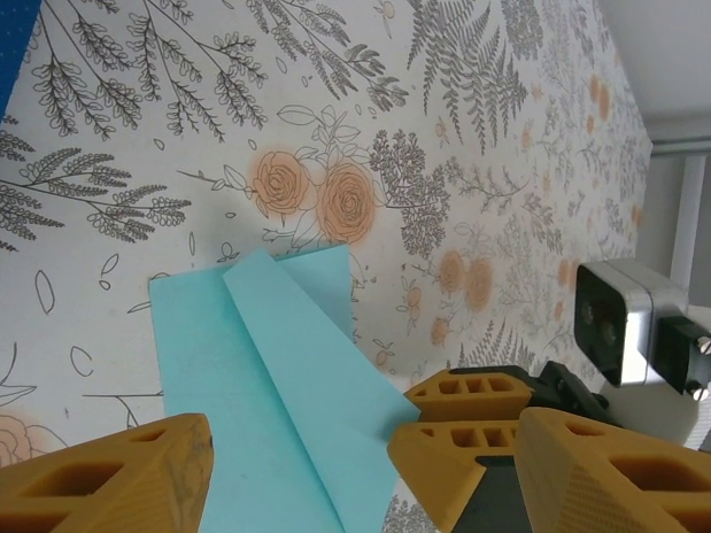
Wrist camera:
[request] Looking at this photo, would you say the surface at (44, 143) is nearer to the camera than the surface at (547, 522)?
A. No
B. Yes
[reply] A.
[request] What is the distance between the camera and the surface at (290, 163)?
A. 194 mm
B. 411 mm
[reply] A.
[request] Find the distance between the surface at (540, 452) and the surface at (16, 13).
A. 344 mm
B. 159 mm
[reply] B.
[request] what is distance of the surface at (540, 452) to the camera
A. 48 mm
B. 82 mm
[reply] B.
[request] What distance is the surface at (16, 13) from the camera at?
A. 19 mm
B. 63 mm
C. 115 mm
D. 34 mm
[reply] C.
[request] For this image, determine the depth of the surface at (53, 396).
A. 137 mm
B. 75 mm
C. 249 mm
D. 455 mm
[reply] A.
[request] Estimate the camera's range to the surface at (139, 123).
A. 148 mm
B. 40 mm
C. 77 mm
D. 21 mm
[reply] A.
